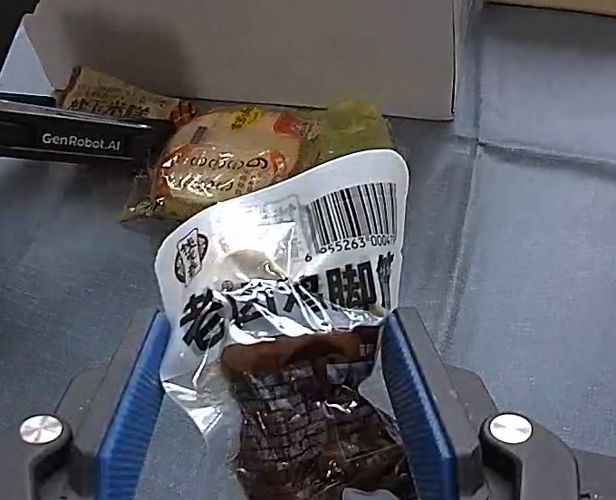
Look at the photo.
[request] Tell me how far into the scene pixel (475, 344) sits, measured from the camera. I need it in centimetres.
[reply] Around 20.7 cm.
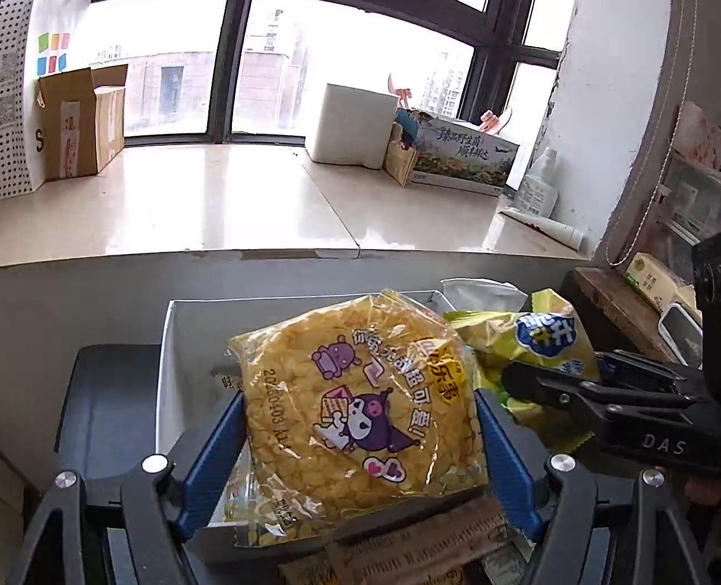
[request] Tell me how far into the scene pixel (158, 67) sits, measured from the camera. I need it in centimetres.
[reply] Around 60.0 cm.
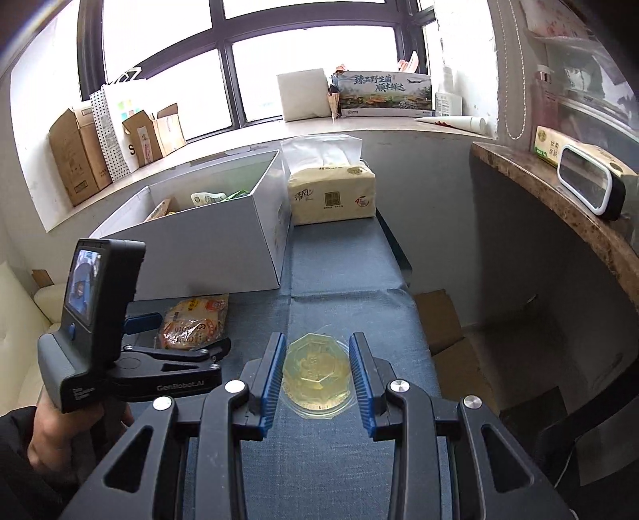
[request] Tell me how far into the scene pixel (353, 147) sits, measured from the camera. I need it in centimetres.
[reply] Around 33.9 cm.
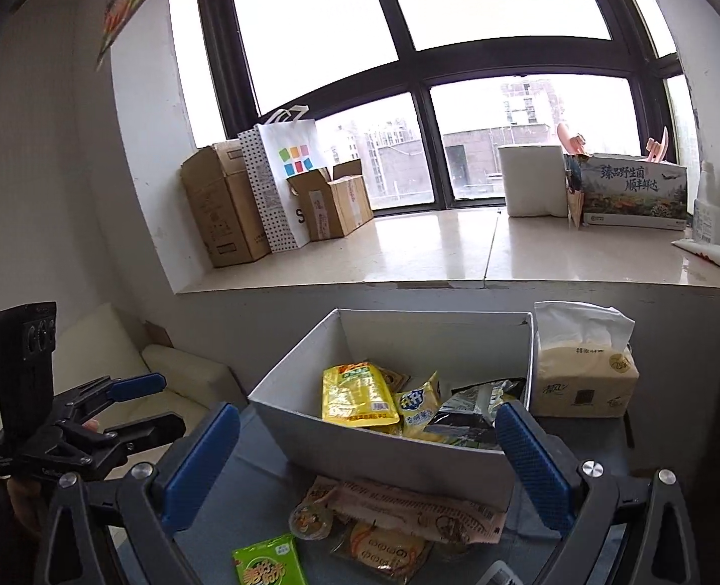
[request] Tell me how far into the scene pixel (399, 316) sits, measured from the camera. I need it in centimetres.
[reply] Around 42.6 cm.
